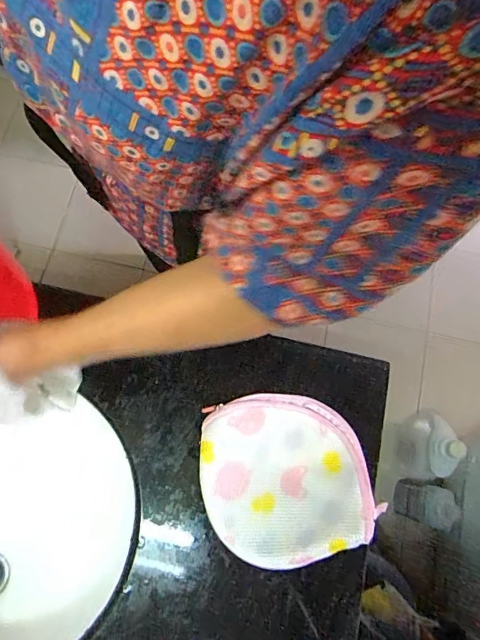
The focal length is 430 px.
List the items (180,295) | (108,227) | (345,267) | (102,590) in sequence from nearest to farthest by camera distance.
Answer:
(345,267)
(180,295)
(102,590)
(108,227)

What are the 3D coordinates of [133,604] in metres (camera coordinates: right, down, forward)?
(-0.115, 0.305, 0.450)

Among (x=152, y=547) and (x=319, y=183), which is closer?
(x=319, y=183)

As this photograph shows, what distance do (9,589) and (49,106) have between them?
62.4cm

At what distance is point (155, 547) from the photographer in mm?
468

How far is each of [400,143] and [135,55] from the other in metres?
0.119

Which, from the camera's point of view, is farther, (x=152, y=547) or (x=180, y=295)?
(x=152, y=547)

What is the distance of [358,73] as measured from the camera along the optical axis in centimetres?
14.1

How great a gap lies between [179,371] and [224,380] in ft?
0.187

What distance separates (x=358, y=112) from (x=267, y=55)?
0.043m

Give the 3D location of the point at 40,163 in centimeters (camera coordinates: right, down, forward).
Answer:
(-67.3, -52.8, 144.0)

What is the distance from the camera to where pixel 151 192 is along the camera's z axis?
29.4cm

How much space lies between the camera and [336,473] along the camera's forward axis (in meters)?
0.465

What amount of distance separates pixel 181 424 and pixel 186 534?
0.393 ft

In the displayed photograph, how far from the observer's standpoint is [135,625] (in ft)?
1.455

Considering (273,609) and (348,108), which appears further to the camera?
(273,609)

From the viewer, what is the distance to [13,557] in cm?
59.2

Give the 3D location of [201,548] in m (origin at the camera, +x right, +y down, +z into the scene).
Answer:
(-0.043, 0.253, 0.469)

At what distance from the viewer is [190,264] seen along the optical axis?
36.1 cm

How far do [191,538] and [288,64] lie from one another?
18.27 inches

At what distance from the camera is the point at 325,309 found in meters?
0.264

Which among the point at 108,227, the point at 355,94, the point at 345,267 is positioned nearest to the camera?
the point at 355,94

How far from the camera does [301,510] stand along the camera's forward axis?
45.9 centimetres
